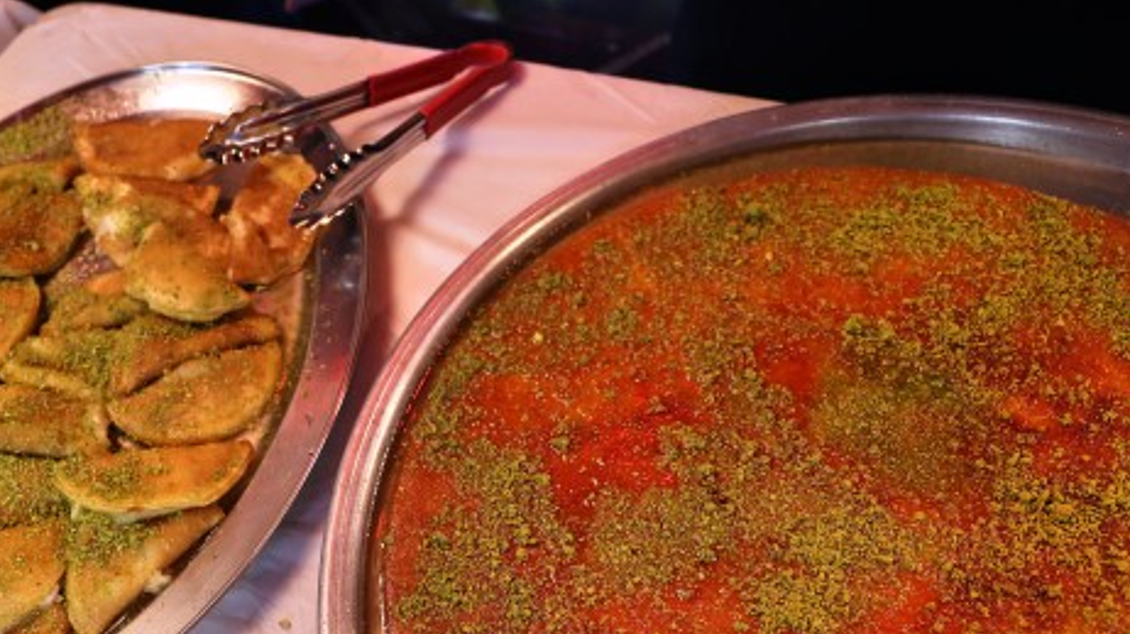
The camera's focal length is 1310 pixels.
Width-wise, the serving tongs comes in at 0.053 m.
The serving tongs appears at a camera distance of 0.788 m.
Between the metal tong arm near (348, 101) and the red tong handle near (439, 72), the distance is 0.077 m.
